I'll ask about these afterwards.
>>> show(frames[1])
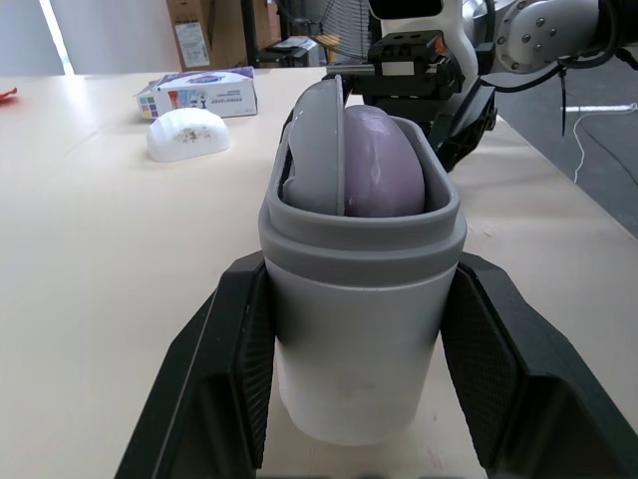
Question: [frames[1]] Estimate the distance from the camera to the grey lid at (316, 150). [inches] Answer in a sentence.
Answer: It's roughly 3.0in from the lens.

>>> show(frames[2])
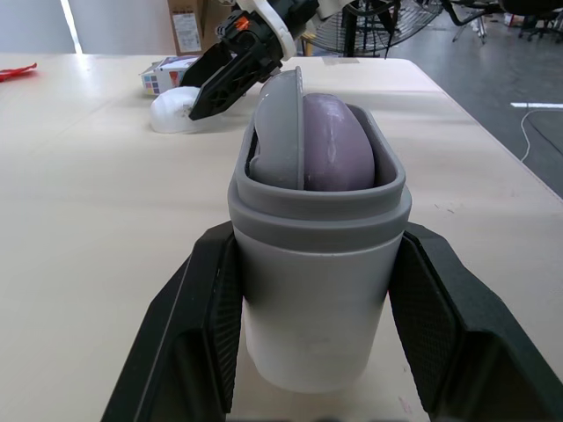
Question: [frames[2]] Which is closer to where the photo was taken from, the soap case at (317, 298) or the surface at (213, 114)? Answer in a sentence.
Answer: It looks like the soap case at (317, 298) is nearer.

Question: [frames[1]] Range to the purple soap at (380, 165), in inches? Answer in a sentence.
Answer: I'd say 3.1in.

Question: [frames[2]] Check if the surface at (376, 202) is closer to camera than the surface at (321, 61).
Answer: yes

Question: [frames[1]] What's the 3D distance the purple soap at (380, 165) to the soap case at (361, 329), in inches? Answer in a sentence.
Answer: My estimate is 1.3in.

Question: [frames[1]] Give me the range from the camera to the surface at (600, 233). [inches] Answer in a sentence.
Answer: The surface at (600, 233) sits about 7.7in away.

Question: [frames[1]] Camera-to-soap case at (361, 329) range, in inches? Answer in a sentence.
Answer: It's roughly 3.0in from the lens.

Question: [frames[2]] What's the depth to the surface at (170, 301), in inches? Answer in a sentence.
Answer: That's 2.6in.

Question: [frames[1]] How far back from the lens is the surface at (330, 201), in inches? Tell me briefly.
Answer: 2.9in.

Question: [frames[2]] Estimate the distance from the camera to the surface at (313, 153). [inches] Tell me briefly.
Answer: About 3.0in from the camera.

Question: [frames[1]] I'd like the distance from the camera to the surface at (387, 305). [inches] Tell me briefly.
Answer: Estimated at 2.9in.

